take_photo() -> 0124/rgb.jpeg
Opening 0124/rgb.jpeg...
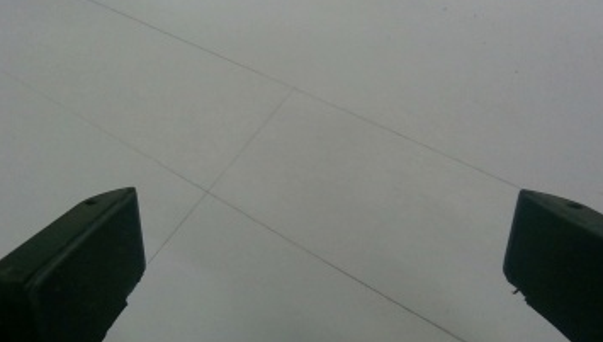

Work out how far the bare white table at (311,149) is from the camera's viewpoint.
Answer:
22.5 centimetres
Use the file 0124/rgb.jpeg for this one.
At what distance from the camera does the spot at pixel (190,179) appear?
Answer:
21.4 centimetres
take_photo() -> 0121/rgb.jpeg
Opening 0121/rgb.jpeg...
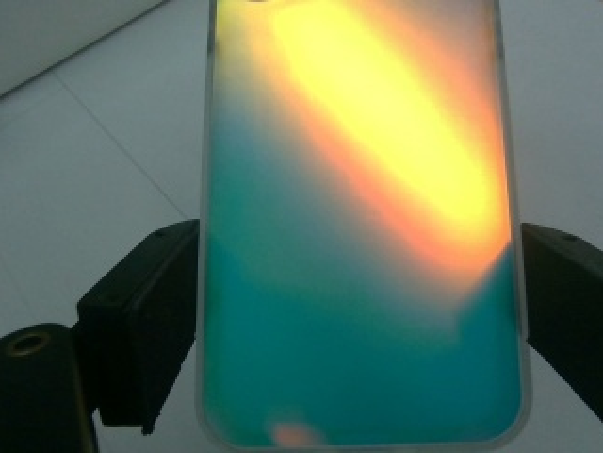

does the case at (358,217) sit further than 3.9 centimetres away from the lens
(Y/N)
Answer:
Y
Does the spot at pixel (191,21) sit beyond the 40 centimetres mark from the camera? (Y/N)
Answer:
N
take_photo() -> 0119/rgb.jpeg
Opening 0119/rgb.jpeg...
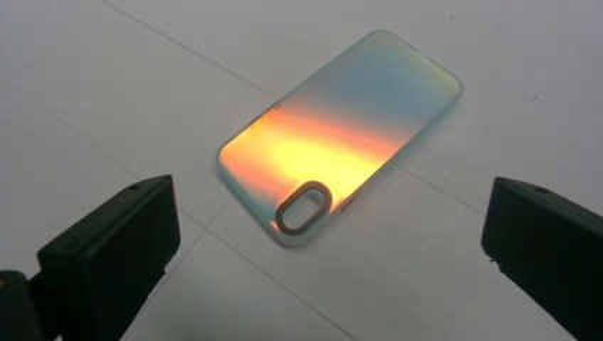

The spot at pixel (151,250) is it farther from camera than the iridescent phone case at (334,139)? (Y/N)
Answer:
N
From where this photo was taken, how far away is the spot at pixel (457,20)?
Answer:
22.3 centimetres
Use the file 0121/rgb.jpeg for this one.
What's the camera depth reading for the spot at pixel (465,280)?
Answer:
8.1 centimetres
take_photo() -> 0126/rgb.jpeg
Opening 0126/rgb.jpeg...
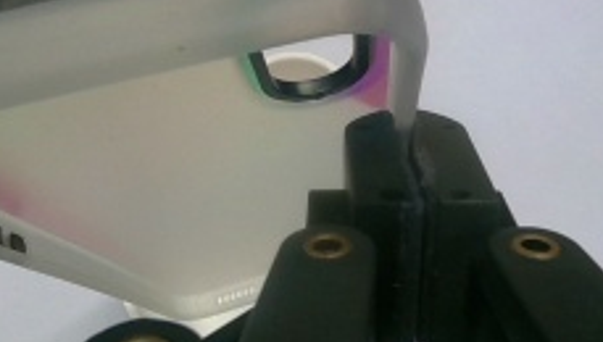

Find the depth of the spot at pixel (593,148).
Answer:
28.9 centimetres
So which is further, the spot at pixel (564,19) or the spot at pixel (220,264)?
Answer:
the spot at pixel (564,19)
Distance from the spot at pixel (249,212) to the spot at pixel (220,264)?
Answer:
3.0 centimetres
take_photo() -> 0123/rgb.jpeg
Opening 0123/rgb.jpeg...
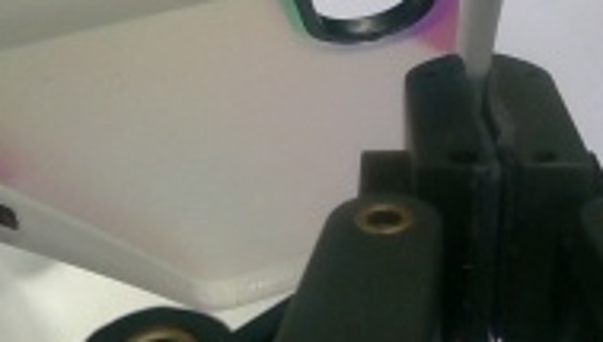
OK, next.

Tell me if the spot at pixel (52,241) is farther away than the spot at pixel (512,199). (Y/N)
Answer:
Y
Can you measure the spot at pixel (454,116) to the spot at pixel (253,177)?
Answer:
7.5 centimetres
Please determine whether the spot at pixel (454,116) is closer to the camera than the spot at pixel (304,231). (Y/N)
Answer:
Y
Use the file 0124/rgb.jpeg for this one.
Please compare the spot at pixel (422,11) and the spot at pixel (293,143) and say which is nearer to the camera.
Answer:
the spot at pixel (293,143)
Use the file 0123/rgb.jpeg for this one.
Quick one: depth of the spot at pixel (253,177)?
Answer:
16.5 centimetres
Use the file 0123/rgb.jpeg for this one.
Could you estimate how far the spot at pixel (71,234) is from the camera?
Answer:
16.7 centimetres
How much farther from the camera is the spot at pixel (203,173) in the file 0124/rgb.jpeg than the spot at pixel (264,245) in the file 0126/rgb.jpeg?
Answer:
3.5 centimetres
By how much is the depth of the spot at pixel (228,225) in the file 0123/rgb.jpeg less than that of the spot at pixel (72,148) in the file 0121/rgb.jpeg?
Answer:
9.6 centimetres
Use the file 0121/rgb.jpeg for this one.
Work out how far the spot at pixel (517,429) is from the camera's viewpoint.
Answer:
7.8 centimetres
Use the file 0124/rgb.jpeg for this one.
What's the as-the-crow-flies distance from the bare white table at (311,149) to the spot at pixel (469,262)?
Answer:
10.5 centimetres
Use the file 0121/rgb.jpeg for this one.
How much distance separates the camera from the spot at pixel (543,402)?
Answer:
16.3 centimetres
